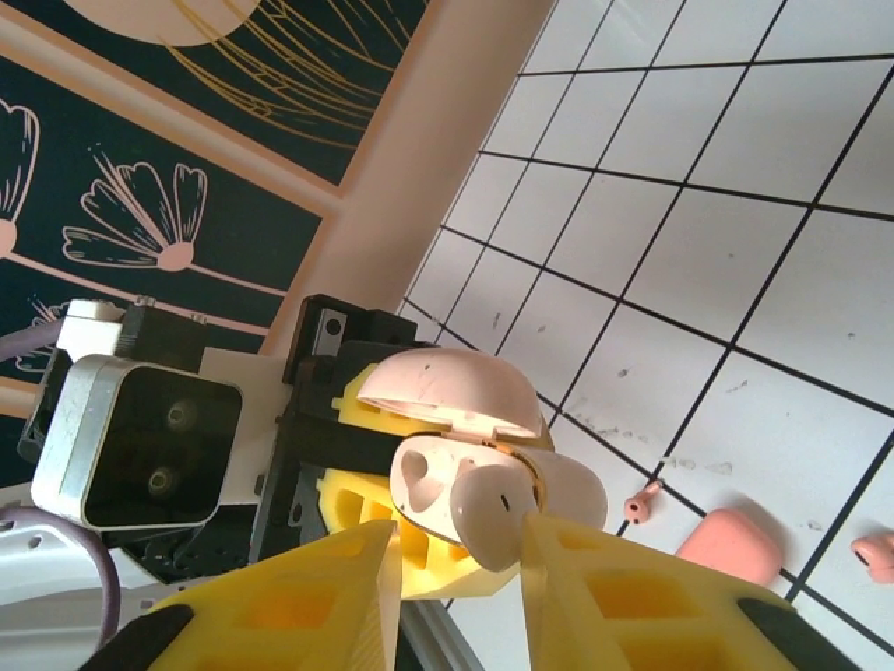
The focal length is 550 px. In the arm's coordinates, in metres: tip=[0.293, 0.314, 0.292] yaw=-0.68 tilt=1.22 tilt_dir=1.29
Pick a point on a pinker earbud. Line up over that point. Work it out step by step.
Pinker earbud: pixel (870, 551)
Where the gripper would land: right of the image
Offset right in the image ~ 0.002 m
Offset up in the image ~ 0.036 m
Image right, in the arm's axes = (cos(yaw), sin(yaw)) = (cos(-0.68), sin(-0.68)) = (0.778, -0.629)
Image up, in the arm's axes = (-sin(yaw), cos(yaw)) = (0.629, 0.778)
Move = offset right * image right + offset up * image up = 0.002 * (0.778, -0.629) + 0.036 * (0.629, 0.778) = (0.024, 0.027) m
New position = tip + move = (0.293, 0.314) + (0.024, 0.027) = (0.317, 0.341) m
Length of the move = sqrt(0.024**2 + 0.027**2) = 0.036 m
Lined up before the move (within 0.02 m)? 0.036 >= 0.02, so no
